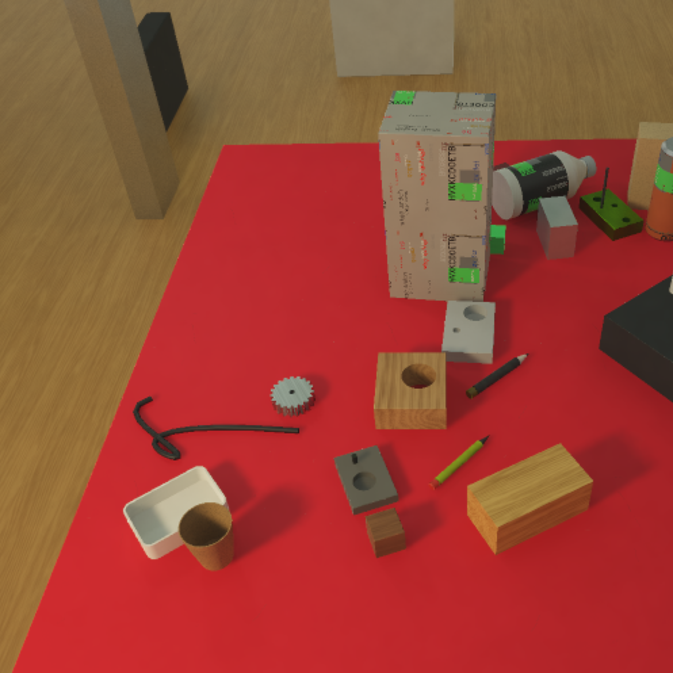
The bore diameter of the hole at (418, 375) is 0.039 metres.
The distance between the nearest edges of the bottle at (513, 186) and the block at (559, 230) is 0.020 metres.
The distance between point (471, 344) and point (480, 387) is 0.065 metres.
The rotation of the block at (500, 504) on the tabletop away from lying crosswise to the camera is 24°.
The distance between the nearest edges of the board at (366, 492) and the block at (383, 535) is 0.025 metres.
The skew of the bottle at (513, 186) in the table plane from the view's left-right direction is 23°.
